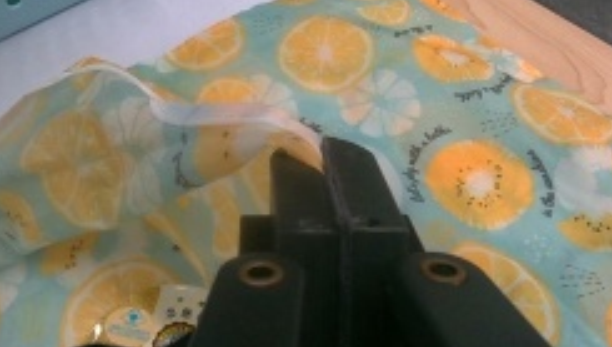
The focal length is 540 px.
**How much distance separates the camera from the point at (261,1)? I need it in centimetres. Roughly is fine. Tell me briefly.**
Relative to the camera, the point at (261,1) sits at a depth of 34 cm.

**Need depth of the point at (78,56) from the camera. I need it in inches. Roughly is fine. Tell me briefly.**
The point at (78,56) appears at a camera distance of 12 in.

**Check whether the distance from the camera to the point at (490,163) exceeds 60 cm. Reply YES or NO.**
NO

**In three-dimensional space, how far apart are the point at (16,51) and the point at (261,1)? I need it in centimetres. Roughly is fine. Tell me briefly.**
The straight-line distance between the point at (16,51) and the point at (261,1) is 15 cm.

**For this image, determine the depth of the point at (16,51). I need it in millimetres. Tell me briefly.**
The distance between the lens and the point at (16,51) is 306 mm.

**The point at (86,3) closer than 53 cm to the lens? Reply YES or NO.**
YES

